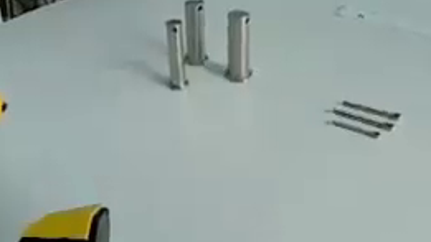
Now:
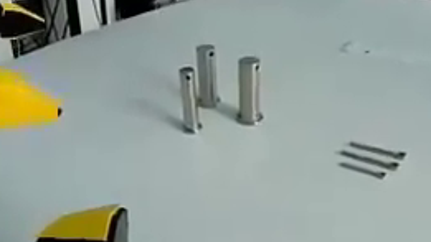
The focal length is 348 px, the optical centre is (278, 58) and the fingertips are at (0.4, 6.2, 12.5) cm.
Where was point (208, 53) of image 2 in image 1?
[197, 8]
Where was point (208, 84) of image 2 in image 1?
[196, 42]
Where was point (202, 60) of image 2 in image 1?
[190, 15]
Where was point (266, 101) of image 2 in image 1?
[254, 57]
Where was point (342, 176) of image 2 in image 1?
[334, 135]
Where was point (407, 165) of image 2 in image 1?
[401, 127]
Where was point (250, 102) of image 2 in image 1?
[239, 58]
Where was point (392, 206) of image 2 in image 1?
[385, 170]
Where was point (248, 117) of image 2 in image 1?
[237, 74]
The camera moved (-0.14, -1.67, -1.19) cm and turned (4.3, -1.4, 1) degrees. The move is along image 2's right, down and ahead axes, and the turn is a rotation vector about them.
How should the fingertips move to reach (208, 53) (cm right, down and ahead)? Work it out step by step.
Match in image 1: (197, 8)
Lens distortion: too large to triangulate
Depth by eye ~ 34.5 cm
Right of the camera = (x - centre x) * depth / focal length = (208 - 278) * 34.5 / 348 = -6.9 cm
Down from the camera = (y - centre y) * depth / focal length = (53 - 58) * 34.5 / 348 = -0.5 cm
Offset = (right, down, depth) - fingertips = (-6.9, -0.5, 34.5) - (0.4, 6.2, 12.5) = (-7.3, -6.7, 22.0) cm
Between the fingers? no
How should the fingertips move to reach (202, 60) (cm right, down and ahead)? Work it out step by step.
Match in image 1: (190, 15)
Lens distortion: small
Corrected for the turn = (190, 15) rotated by (-4.3, 1.4, -1) degrees = (199, 43)
Shift in y = 43 - 60 = -17 px
Pixels from centre = 43 - 58 = -15 px
Depth = (focal length * move down - pixels from centre * move ahead) / shift = (348 * (-1.67) - (-15) * (-1.19)) / (-17) = (-581.16 - 17.85) / (-17) = -599.01 / (-17) = 35.2 cm
Right of the camera = (x - centre x) * depth / focal length = (202 - 278) * 35.2 / 348 = -7.7 cm
Down from the camera = (y - centre y) * depth / focal length = (60 - 58) * 35.2 / 348 = 0.2 cm
Offset = (right, down, depth) - fingertips = (-7.7, 0.2, 35.2) - (0.4, 6.2, 12.5) = (-8.1, -6.0, 22.7) cm
Between the fingers? no
